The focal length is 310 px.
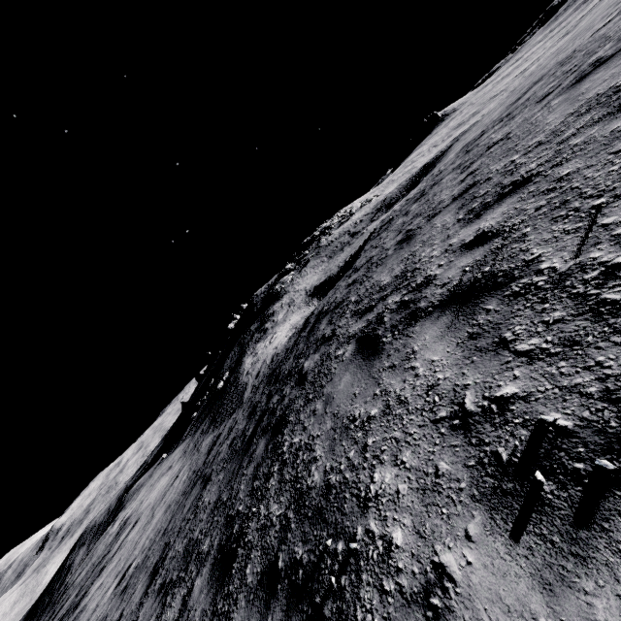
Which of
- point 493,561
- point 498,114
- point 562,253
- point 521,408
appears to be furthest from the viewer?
point 498,114

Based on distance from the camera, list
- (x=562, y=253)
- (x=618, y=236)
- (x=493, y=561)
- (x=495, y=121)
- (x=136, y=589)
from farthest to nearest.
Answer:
1. (x=495, y=121)
2. (x=136, y=589)
3. (x=562, y=253)
4. (x=618, y=236)
5. (x=493, y=561)

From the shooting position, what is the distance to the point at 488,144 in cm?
780

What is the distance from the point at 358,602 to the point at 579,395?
5.13ft

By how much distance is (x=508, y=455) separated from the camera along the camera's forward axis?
1.56 m

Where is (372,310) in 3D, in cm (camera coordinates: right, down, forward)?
(110, -1, 555)

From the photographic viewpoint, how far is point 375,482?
220cm

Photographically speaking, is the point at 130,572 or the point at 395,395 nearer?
the point at 395,395

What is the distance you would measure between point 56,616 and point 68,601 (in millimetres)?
598

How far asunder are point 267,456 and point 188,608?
1917 millimetres

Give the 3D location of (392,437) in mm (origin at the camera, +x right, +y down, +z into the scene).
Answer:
(638, 986, 2418)

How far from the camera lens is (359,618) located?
1601 mm

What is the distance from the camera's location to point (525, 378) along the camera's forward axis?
5.93 feet

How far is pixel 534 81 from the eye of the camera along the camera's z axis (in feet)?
33.1

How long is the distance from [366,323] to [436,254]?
1.54 m

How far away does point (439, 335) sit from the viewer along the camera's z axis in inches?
117

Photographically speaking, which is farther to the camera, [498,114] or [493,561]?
[498,114]

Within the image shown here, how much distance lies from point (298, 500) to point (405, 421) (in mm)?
1448

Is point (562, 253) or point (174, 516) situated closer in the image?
point (562, 253)

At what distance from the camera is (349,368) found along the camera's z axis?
4332 millimetres

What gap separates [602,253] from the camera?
6.66ft

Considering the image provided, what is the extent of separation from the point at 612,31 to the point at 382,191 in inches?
1361

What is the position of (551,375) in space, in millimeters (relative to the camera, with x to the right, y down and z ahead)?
(1307, 355, 1684)
